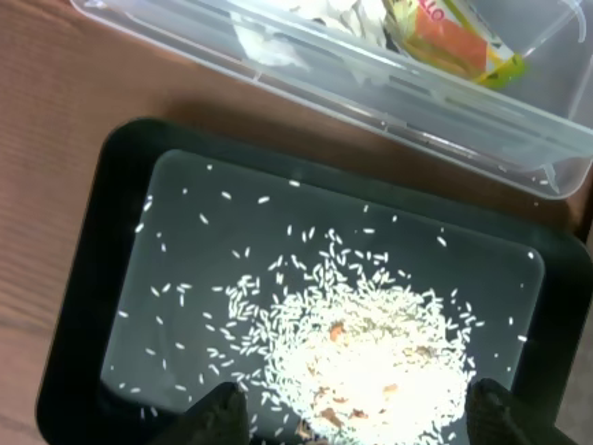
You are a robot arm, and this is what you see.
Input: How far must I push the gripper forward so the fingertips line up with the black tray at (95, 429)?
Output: Roughly 4.6 inches.
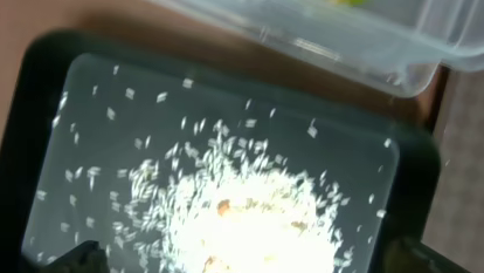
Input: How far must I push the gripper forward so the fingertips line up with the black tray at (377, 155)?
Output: Roughly 6.6 inches.
